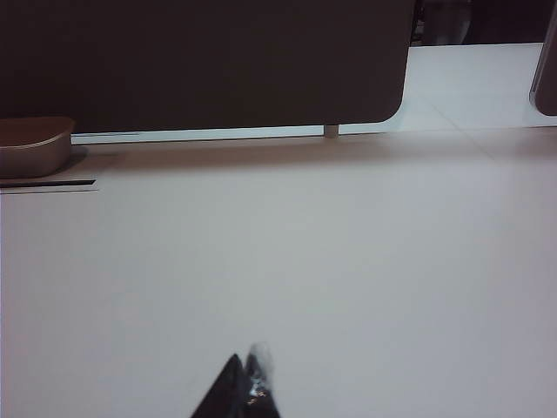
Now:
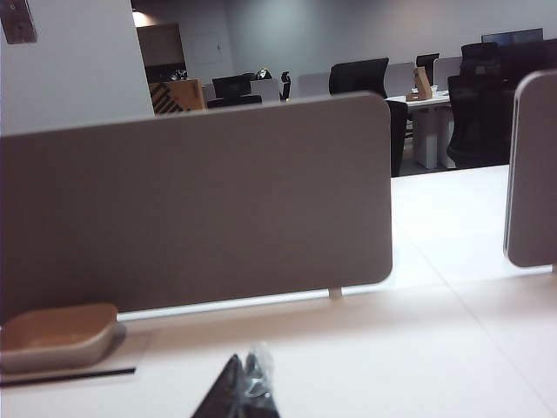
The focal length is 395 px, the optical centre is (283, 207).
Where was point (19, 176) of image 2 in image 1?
out of view
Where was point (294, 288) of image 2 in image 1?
[285, 118]
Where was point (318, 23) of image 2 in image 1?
out of view
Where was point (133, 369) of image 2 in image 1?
[92, 181]
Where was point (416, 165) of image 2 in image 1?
hidden
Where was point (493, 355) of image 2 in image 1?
[510, 186]
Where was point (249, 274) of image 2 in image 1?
[233, 95]
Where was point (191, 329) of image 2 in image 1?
[162, 154]
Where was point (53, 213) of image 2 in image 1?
out of view
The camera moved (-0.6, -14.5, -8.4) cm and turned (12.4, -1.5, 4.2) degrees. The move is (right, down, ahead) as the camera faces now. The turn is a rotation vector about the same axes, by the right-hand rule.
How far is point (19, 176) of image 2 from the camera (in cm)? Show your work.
Same point in image 1: out of view, so can't triangulate
Depth by eye ≈ 60.1 cm
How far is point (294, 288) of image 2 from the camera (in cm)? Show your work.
Same point in image 1: (285, 118)
Lens distortion: small
Corrected for the turn = (285, 118) rotated by (-12.4, 1.5, -4.2) degrees = (292, 205)
Shift in y = 205 - 288 = -83 px
Pixels from centre = 205 - 207 = -2 px
Depth = (focal length · move down - pixels from centre · move ahead) / shift = (395 · (-14.5) - (-2) · (-8.4)) / (-83) = (-5727.5 - 16.8) / (-83) = -5744.3 / (-83) = 69.2 cm
